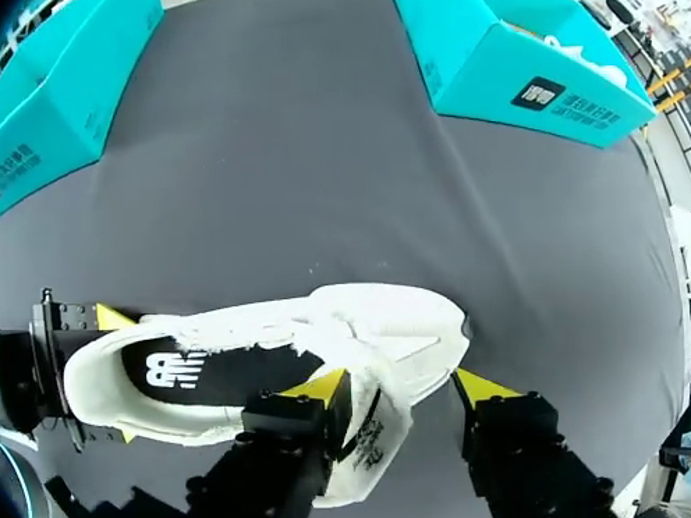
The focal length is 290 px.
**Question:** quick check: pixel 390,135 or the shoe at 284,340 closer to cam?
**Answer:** The shoe at 284,340.

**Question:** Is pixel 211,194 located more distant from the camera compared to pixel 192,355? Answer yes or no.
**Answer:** Yes.

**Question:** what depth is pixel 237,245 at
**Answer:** 9.5 inches.

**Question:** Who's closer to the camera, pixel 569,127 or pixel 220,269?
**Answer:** Pixel 220,269.

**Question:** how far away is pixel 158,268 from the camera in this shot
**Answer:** 9.0 inches.

